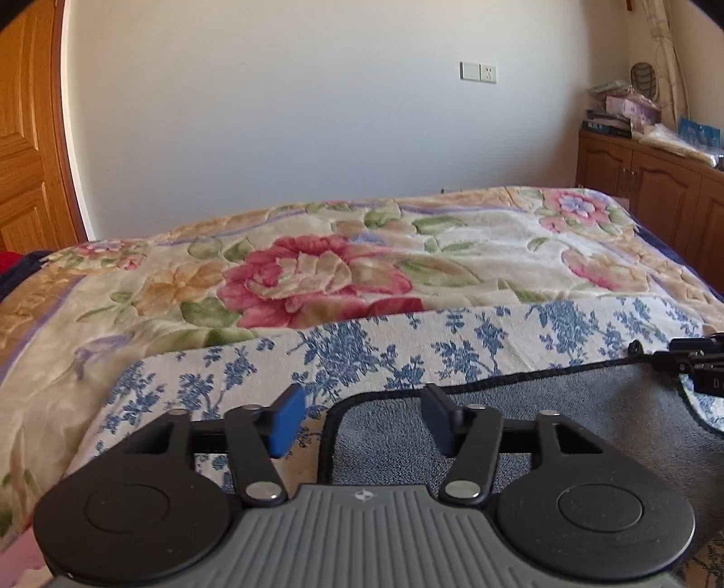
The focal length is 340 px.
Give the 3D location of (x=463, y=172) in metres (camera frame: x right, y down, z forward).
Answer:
(0.434, -0.624, 1.360)

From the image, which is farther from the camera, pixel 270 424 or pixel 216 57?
pixel 216 57

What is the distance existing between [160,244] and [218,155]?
0.824m

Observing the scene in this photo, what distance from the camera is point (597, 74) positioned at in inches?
42.18

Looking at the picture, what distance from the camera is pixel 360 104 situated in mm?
1165

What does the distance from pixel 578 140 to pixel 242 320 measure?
5.762 ft

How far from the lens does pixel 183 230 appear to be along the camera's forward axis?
636 millimetres

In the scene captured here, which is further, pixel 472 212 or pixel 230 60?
pixel 230 60

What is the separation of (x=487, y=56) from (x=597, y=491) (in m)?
1.605

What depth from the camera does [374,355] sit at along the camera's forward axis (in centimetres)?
28.0

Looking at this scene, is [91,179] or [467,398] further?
[91,179]

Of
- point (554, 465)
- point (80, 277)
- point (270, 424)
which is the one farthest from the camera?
point (80, 277)

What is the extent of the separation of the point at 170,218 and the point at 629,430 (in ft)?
5.387

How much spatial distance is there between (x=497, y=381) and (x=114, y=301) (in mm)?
523

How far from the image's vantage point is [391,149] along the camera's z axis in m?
1.279

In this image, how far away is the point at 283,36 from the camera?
3.152 ft

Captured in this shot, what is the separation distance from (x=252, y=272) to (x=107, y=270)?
1.039ft

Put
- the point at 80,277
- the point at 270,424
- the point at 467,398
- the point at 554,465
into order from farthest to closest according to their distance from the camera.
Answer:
the point at 80,277, the point at 467,398, the point at 270,424, the point at 554,465

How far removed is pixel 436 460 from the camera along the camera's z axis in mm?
179

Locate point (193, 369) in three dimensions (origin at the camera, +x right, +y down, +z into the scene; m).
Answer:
(-0.154, 0.050, 0.273)

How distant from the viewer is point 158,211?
127.7 cm

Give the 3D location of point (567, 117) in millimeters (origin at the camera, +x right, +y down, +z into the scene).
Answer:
(986, -954, 1218)

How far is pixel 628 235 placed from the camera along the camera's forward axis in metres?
0.557
